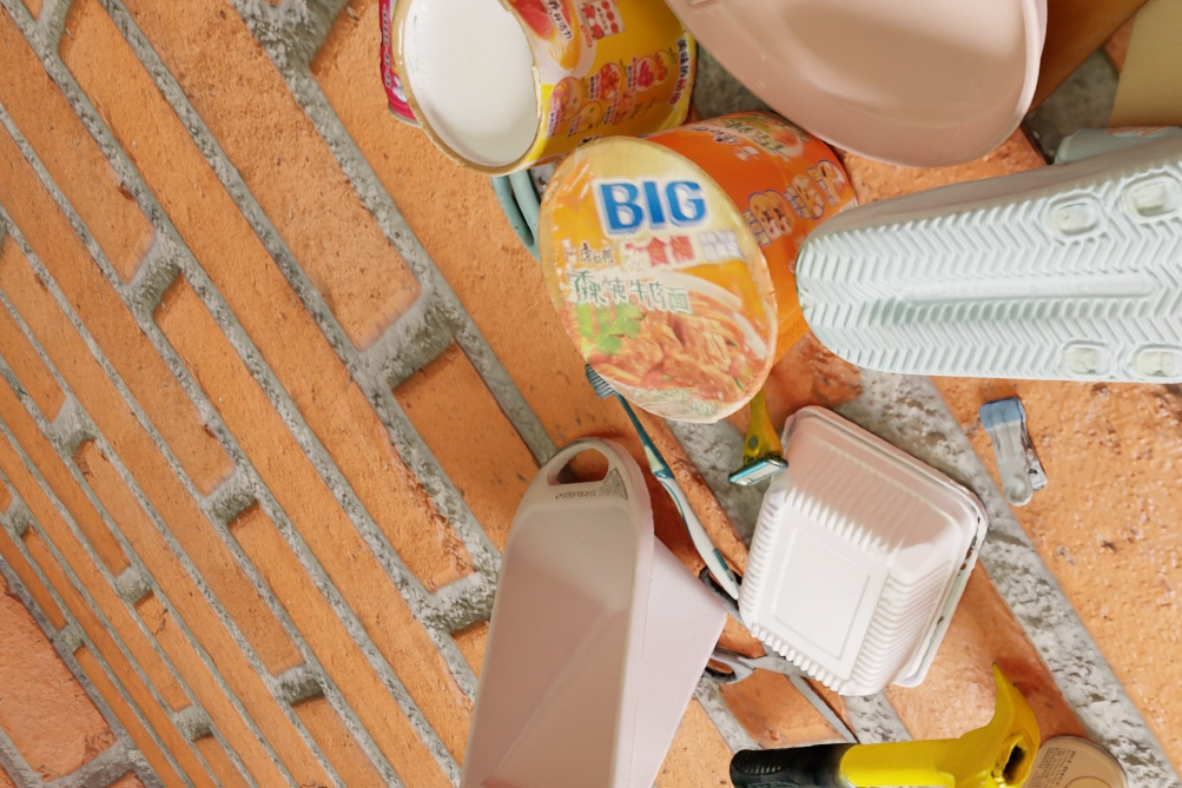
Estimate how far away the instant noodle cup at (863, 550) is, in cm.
66.0
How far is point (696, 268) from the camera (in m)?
0.512
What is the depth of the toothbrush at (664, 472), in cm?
72.7
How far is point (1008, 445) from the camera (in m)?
0.559
